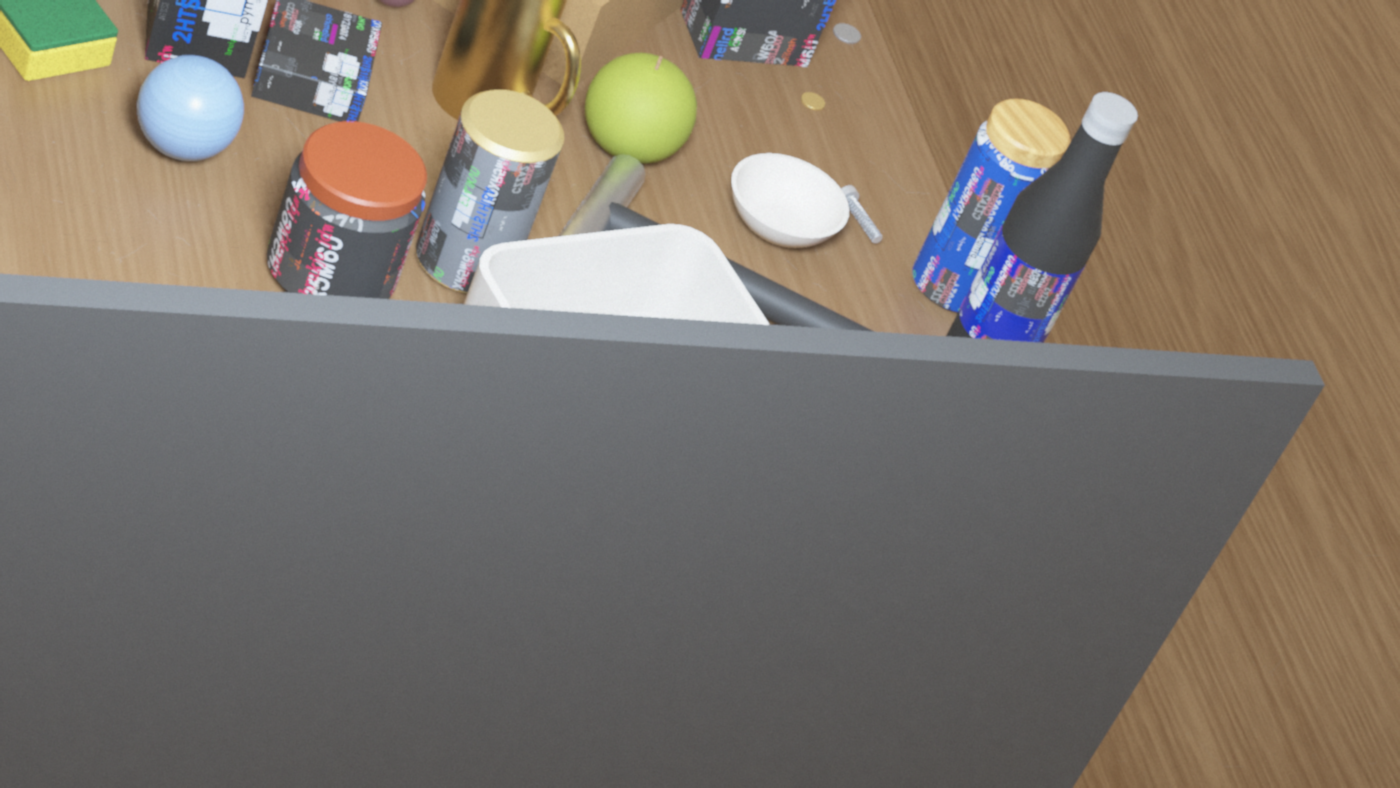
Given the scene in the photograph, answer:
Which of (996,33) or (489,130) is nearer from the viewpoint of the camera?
(489,130)

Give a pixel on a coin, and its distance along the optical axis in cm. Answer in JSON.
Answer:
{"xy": [847, 33], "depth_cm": 235.8}

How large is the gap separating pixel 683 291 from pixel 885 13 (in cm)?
208.4

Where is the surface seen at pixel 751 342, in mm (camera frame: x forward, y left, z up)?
(1694, -27, 27)

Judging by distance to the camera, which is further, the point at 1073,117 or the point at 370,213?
the point at 1073,117

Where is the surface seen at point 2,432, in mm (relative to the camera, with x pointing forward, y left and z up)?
(1604, 353, -19)

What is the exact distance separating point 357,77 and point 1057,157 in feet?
1.521

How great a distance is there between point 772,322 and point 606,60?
26.5cm

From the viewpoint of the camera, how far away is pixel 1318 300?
3919mm

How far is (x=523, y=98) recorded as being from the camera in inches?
77.98

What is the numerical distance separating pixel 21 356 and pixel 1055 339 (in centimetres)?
225.8

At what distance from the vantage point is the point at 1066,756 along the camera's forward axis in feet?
6.707

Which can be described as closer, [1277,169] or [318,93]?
[318,93]

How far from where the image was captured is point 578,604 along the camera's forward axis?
1813mm

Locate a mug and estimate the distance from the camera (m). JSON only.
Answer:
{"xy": [503, 51], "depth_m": 2.100}

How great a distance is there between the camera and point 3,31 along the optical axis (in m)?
2.038

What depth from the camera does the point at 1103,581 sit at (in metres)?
1.915

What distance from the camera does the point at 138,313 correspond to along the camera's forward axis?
61.64 inches

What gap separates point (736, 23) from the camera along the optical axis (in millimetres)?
2264
